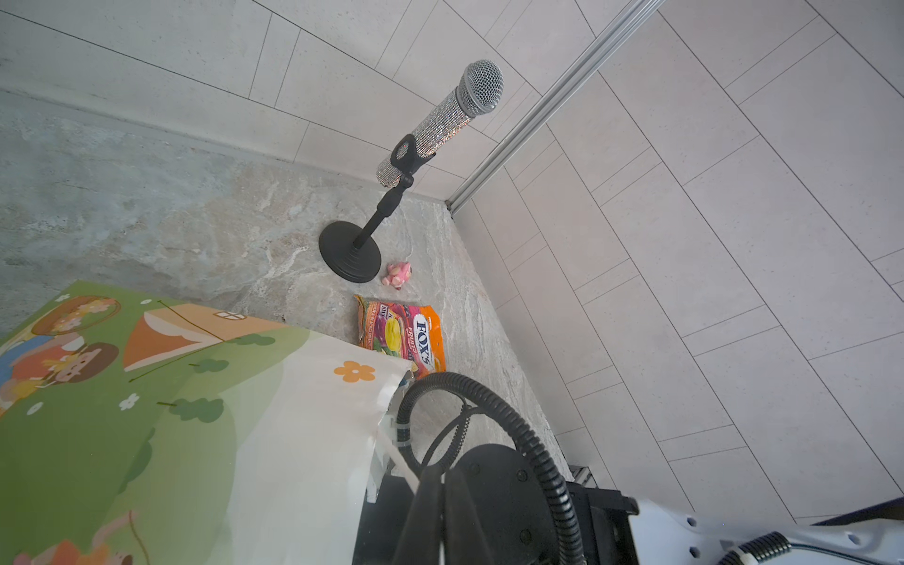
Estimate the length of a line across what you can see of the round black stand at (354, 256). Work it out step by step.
Real size ~ 11.3 cm
Edge pixels: (323, 230), (376, 274)
Size in pixels = sqrt((376 - 323)**2 + (274 - 230)**2) = 69 px
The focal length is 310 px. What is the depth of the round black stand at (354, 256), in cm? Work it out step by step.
Depth = focal length * real size / size in pixels = 310 * 11.3 / 69 = 50.8 cm
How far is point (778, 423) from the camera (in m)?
0.531
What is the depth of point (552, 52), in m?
0.629
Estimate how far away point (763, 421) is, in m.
0.544
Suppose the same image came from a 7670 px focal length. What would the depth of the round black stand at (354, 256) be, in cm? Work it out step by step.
Depth = focal length * real size / size in pixels = 7670 * 11.3 / 69 = 1256.1 cm
